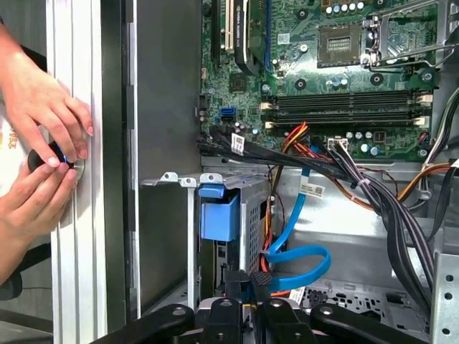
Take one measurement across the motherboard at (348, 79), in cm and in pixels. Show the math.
Actual size ~ 24.7 cm
Edges: (200, 77), (437, 81)
Apparent size = sqrt((437 - 200)**2 + (81 - 77)**2) = 237 px
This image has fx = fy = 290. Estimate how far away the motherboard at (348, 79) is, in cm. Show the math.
Depth = focal length * actual size / apparent size = 290 * 24.7 / 237 = 30.2 cm
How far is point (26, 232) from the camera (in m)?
0.445
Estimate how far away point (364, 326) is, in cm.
9.9
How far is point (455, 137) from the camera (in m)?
0.268
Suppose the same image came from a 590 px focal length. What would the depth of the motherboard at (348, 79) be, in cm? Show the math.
Depth = focal length * actual size / apparent size = 590 * 24.7 / 237 = 61.5 cm
